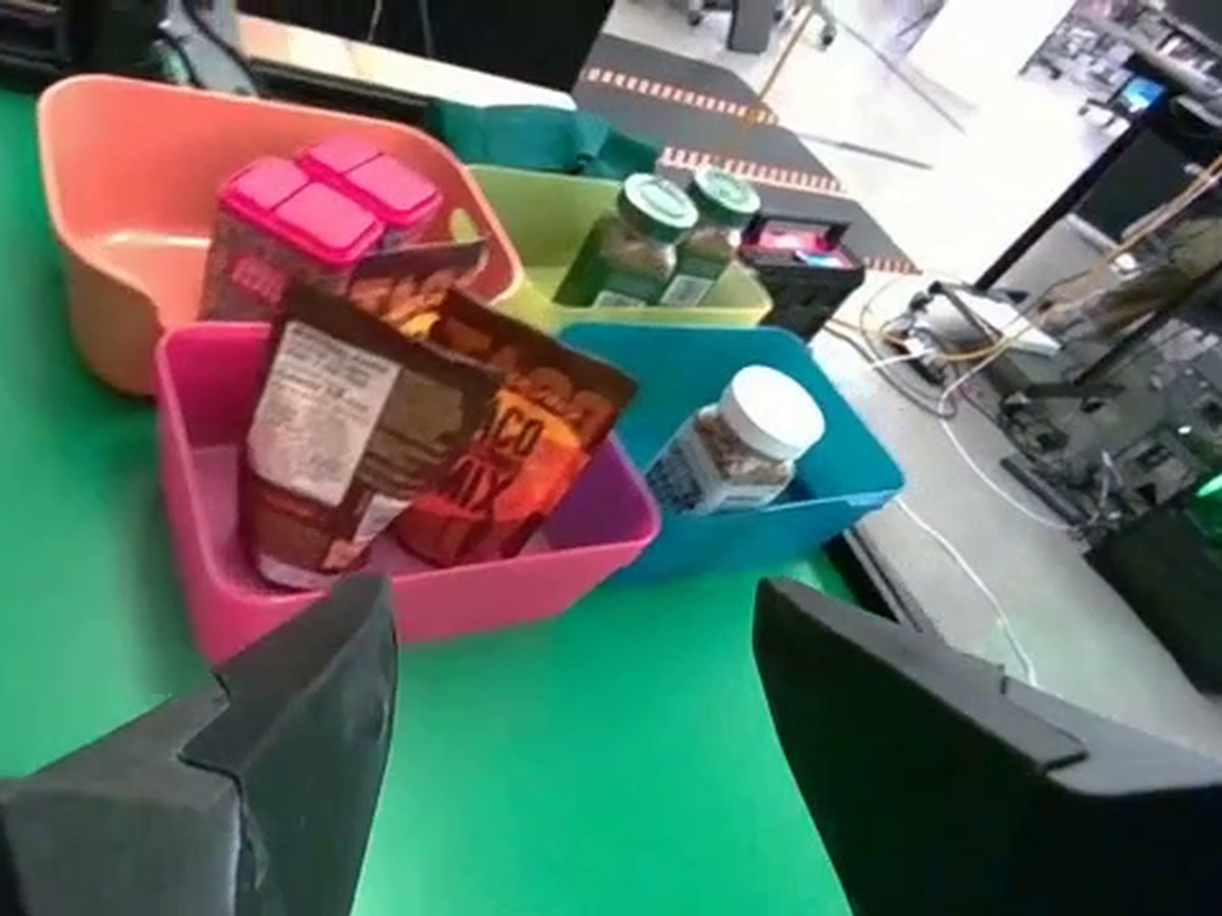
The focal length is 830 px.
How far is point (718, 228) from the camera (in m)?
0.502
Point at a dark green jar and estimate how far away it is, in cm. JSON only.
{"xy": [623, 266], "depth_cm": 46.4}
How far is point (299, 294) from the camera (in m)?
0.271
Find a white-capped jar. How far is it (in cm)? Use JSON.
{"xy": [725, 468], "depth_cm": 36.8}
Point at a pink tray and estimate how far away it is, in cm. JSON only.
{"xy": [475, 598], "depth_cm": 31.9}
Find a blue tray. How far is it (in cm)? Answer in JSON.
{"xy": [684, 361], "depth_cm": 47.8}
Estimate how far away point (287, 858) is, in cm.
6.8
